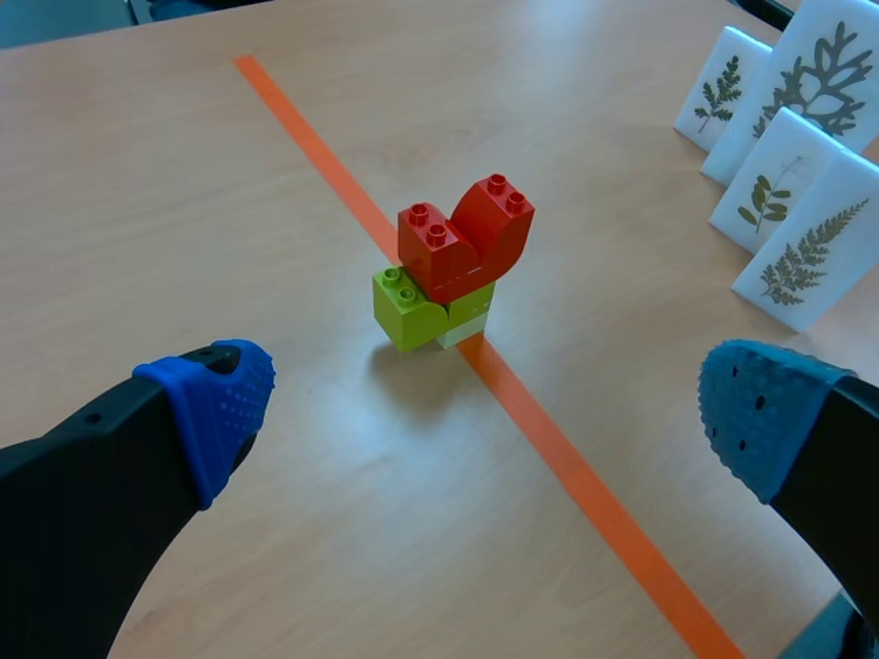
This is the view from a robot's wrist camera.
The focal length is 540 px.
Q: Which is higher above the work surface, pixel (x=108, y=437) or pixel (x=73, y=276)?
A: pixel (x=108, y=437)
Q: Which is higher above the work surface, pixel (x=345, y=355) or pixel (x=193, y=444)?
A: pixel (x=193, y=444)
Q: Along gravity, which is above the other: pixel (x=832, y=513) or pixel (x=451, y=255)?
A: pixel (x=832, y=513)
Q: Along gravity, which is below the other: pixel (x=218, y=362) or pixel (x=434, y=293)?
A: pixel (x=434, y=293)
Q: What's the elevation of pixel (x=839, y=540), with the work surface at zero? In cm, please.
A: 19.9
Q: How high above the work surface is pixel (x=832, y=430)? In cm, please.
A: 20.9
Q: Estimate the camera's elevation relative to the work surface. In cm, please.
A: 27.9
